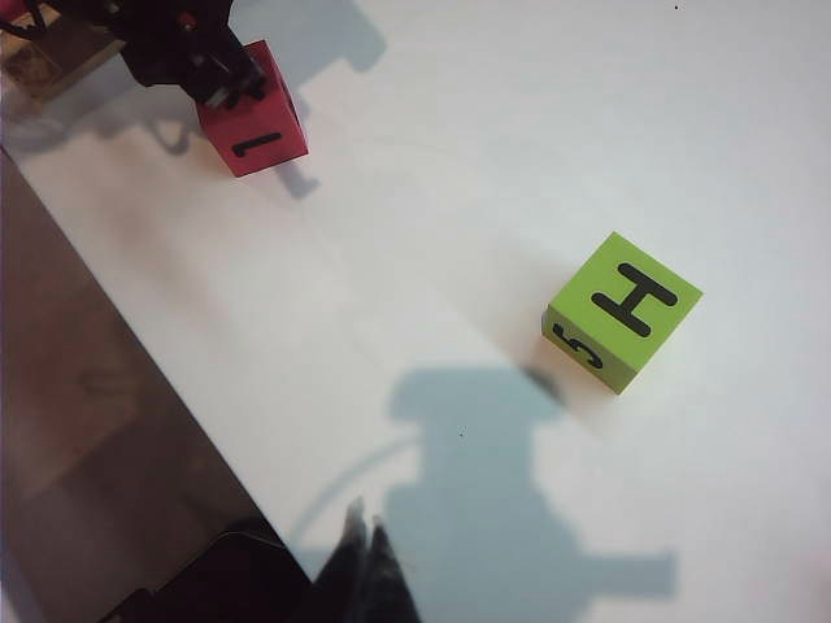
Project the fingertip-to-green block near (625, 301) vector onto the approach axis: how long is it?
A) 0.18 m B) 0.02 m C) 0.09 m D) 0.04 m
A) 0.18 m

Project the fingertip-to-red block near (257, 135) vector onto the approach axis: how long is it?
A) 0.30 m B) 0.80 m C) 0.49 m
A) 0.30 m

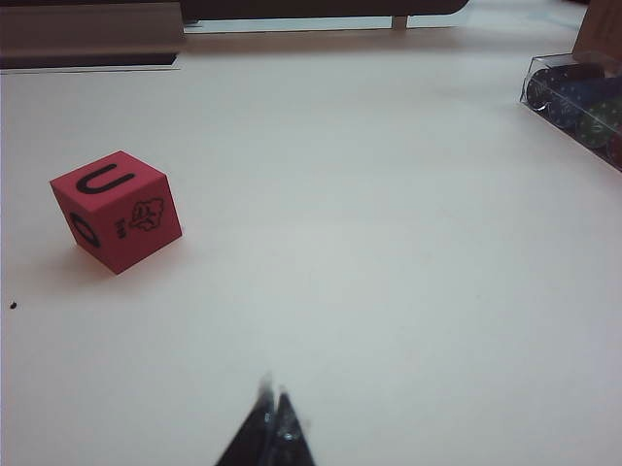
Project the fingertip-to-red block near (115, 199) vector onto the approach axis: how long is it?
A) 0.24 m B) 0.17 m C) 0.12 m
B) 0.17 m

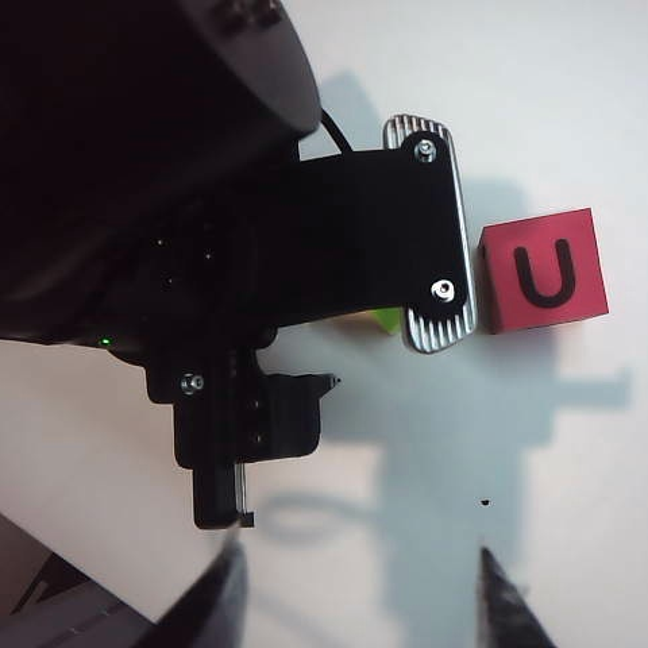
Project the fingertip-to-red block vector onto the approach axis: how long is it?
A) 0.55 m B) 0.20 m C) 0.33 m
B) 0.20 m

